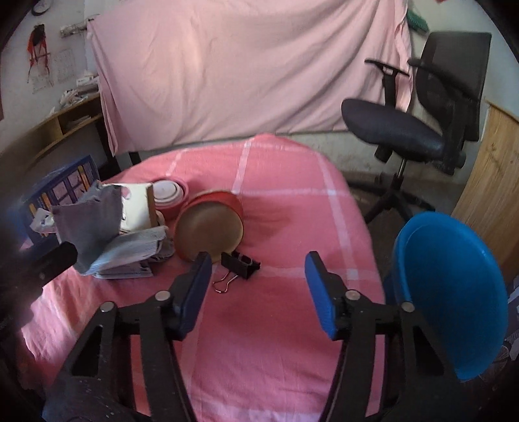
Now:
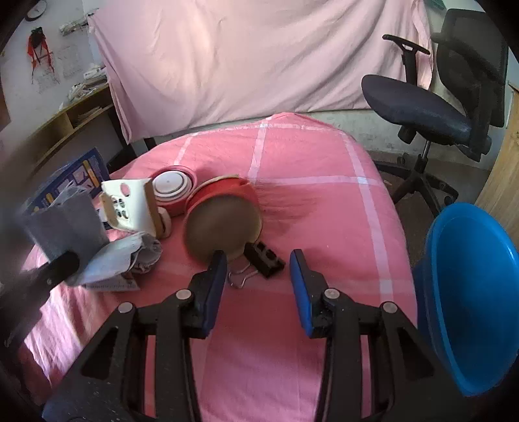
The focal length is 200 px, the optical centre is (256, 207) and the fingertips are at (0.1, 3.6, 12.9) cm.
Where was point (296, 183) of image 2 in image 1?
[274, 194]
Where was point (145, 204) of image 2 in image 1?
[146, 206]
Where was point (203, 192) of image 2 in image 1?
[196, 198]
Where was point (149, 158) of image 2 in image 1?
[142, 169]
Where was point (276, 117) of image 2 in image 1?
[258, 138]
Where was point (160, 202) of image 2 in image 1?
[157, 206]
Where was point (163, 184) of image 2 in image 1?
[158, 191]
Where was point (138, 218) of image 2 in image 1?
[136, 219]
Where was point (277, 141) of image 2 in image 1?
[259, 159]
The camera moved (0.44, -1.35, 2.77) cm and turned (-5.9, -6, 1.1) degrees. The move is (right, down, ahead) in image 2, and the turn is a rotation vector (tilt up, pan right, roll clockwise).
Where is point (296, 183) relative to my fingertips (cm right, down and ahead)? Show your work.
In image 1: (274, 194)
Lens distortion: too large to triangulate
Depth by eye ≈ 17.1 cm
Right of the camera = (x - centre x) × depth / focal length = (296 - 256) × 17.1 / 200 = 3.4 cm
Down from the camera = (y - centre y) × depth / focal length = (183 - 207) × 17.1 / 200 = -2.1 cm
Offset = (right, down, depth) - fingertips = (3.4, -2.1, 17.1) - (0.1, 3.6, 12.9) = (3.3, -5.7, 4.2) cm
Between the fingers? no
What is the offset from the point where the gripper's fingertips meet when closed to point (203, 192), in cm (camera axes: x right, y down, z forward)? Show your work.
In image 1: (196, 198)
Lens distortion: small
Without the rotation = (196, 198) rotated by (5.9, 6, -1.1) degrees = (217, 179)
Disparity in x = 217 - 203 = 14 px
Pixels from centre = 217 - 256 = -39 px
Depth = (focal length × move right - pixels from centre × move ahead) / disparity = (200 × 0.44 - (-39) × 2.77) / 14 = (88 - (-108.03)) / 14 = 196.03 / 14 = 14.0 cm
Right of the camera = (x - centre x) × depth / focal length = (203 - 256) × 14.0 / 200 = -3.7 cm
Down from the camera = (y - centre y) × depth / focal length = (192 - 207) × 14.0 / 200 = -1.1 cm
Offset = (right, down, depth) - fingertips = (-3.7, -1.1, 14.0) - (0.1, 3.6, 12.9) = (-3.8, -4.7, 1.1) cm
Between the fingers? no
